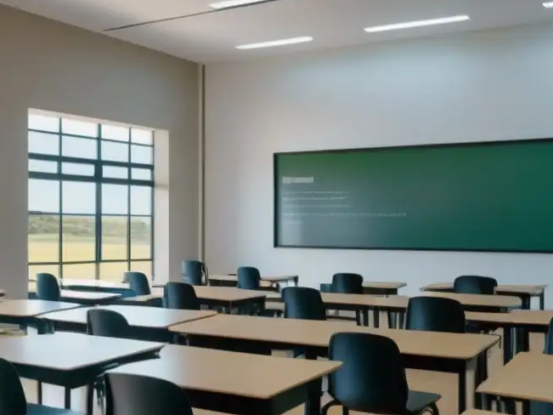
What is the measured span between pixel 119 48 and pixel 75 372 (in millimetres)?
7533

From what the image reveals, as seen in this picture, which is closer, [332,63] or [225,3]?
[225,3]

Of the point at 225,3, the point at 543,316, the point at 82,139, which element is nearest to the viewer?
the point at 543,316

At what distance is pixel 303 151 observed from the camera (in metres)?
10.3

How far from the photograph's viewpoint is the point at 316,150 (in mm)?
10176

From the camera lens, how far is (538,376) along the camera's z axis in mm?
2691

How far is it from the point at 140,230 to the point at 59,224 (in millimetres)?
1585

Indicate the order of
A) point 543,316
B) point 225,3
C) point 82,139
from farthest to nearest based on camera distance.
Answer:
point 82,139, point 225,3, point 543,316

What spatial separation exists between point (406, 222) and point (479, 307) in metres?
4.04

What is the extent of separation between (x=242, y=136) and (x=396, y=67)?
2.58 meters

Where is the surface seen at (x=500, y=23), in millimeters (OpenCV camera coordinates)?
(2811, -2306, 8827)

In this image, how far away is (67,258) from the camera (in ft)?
30.3

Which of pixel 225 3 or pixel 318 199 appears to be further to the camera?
pixel 318 199

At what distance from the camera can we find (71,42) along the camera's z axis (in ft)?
29.6

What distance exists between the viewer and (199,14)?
840 centimetres

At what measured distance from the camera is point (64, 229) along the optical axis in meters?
9.21

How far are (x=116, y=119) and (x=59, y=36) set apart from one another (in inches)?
53.8

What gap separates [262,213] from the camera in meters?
10.6

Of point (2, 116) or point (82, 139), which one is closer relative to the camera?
point (2, 116)

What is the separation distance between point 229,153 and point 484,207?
157 inches

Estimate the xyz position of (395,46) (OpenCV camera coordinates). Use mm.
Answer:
(1635, -2215, 9677)

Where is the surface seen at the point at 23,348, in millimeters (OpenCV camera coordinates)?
(-1160, 644, 3224)

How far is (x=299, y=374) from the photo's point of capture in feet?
8.90
